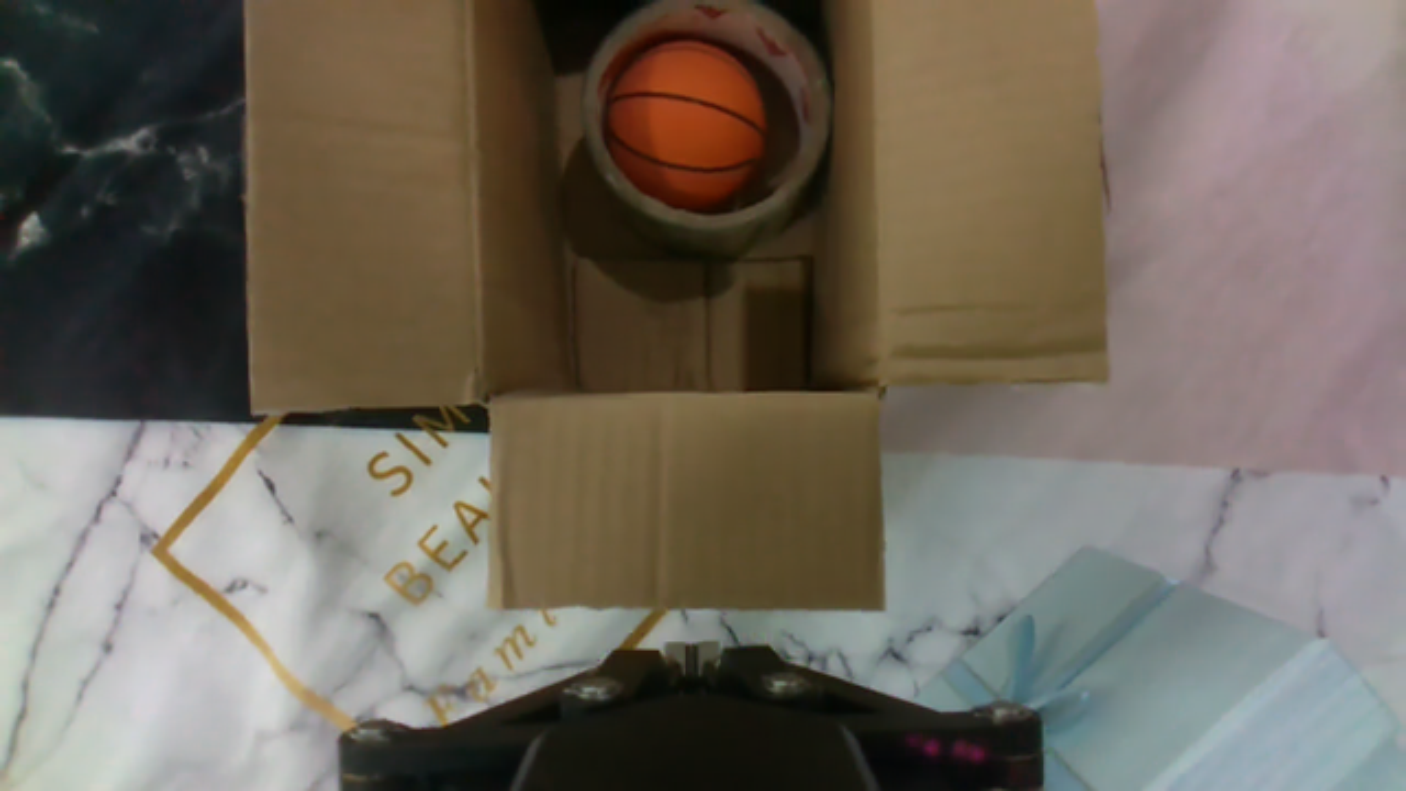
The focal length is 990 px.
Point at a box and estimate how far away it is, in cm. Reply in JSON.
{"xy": [682, 376], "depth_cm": 39.7}
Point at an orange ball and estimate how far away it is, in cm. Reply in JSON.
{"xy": [686, 113], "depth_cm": 34.7}
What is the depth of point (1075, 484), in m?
0.405
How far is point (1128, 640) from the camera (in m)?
0.321
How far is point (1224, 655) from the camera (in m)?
0.279
